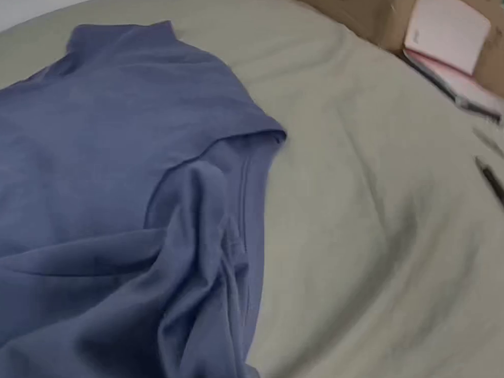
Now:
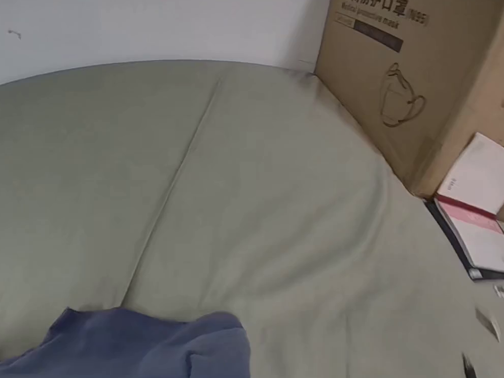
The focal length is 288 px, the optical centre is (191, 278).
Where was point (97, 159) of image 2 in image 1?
[59, 52]
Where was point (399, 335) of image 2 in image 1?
[397, 122]
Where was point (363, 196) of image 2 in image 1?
[328, 40]
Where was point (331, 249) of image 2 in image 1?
[302, 64]
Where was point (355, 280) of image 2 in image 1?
[334, 82]
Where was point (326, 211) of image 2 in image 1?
[291, 45]
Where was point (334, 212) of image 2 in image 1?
[299, 46]
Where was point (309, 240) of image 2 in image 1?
[277, 59]
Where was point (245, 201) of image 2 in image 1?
[207, 43]
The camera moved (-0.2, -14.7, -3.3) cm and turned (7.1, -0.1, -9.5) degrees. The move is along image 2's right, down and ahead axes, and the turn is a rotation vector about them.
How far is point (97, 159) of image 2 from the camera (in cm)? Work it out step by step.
Same point in image 1: (59, 52)
Lens distortion: too large to triangulate
Depth ≈ 38.7 cm
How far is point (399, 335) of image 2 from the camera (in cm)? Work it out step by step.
Same point in image 1: (397, 122)
Lens distortion: too large to triangulate
Depth ≈ 24.8 cm
